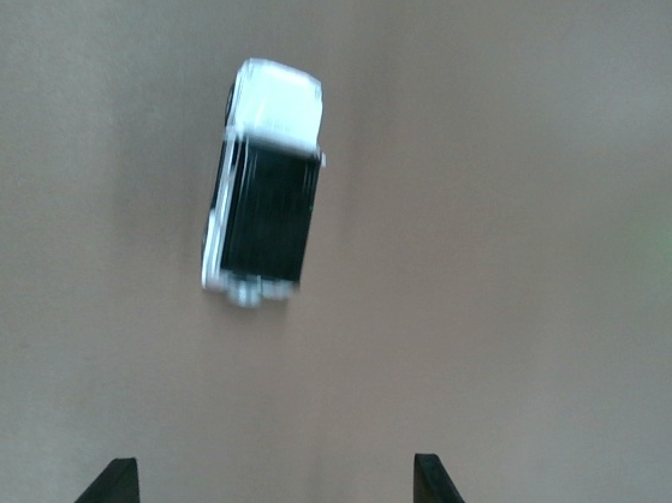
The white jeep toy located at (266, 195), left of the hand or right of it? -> Left
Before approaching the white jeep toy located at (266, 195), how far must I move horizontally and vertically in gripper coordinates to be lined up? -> 1.1 centimeters left and 10.3 centimeters up
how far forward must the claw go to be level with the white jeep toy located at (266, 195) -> 7.9 centimeters
